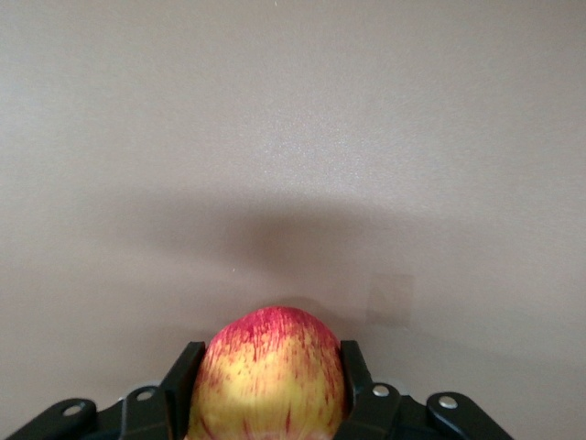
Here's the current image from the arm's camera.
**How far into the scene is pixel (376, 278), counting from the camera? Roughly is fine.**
19 cm

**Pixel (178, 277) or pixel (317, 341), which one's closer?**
Pixel (317, 341)

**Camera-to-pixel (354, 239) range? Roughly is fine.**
19 cm

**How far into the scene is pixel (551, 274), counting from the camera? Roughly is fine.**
19 cm

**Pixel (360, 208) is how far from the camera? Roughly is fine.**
19 cm

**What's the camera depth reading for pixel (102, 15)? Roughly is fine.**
18 cm

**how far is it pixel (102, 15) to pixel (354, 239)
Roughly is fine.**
18 cm

